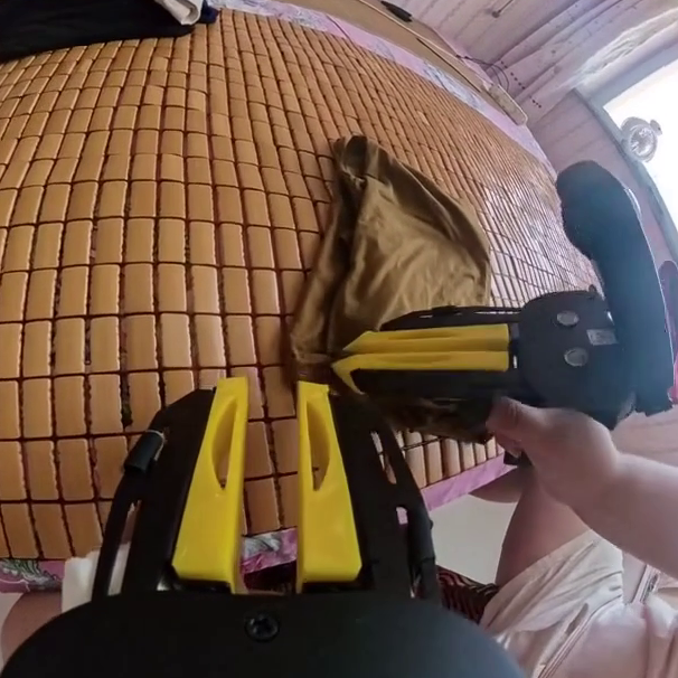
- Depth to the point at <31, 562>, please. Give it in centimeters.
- Approximately 10.0 cm.
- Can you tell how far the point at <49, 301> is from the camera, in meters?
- That's 0.152 m.
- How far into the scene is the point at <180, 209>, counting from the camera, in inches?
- It's about 8.6 in away.
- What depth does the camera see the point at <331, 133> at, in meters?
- The camera is 0.358 m from the point at <331, 133>.
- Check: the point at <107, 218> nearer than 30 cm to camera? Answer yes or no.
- yes
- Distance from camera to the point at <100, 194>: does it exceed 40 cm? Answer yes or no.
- no
